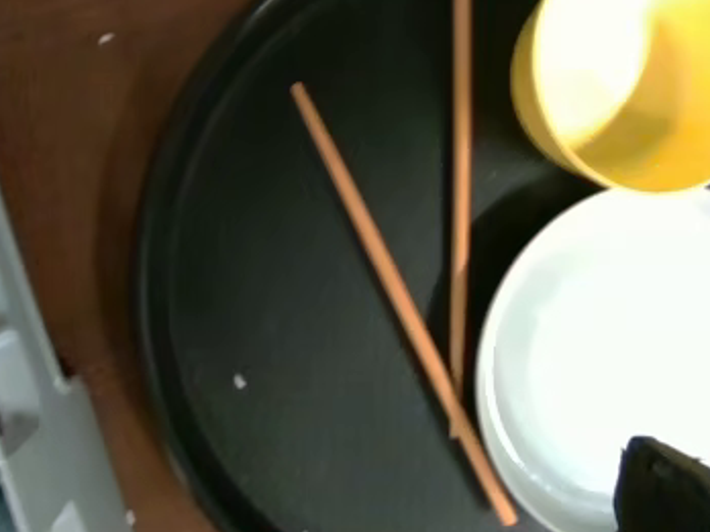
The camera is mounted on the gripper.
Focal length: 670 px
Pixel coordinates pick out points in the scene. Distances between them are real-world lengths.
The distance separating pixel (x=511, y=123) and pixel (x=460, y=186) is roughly 4 cm.
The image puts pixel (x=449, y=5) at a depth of 32 cm.
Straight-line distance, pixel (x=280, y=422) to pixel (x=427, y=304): 9 cm.
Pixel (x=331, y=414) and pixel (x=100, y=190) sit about 15 cm from each other.
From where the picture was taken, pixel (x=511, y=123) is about 34 cm away.
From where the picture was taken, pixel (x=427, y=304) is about 33 cm away.
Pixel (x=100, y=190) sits 30 cm from the camera.
